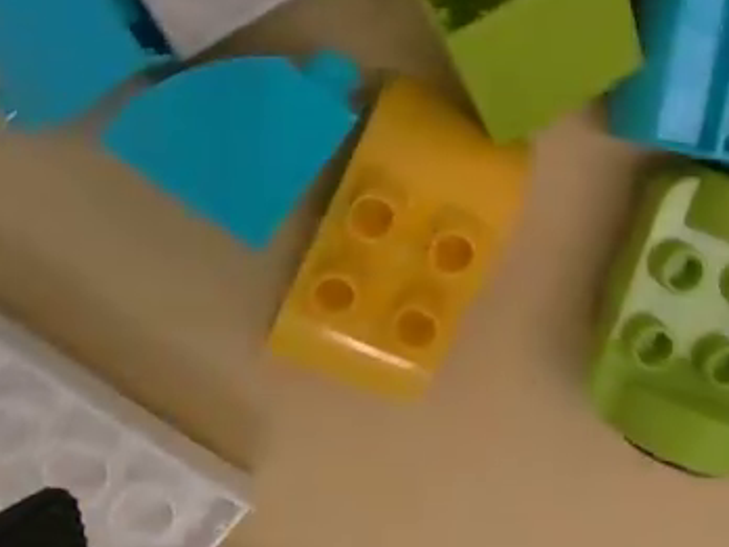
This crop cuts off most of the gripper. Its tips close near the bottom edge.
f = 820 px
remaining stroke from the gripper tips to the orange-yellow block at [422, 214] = 69 millimeters.
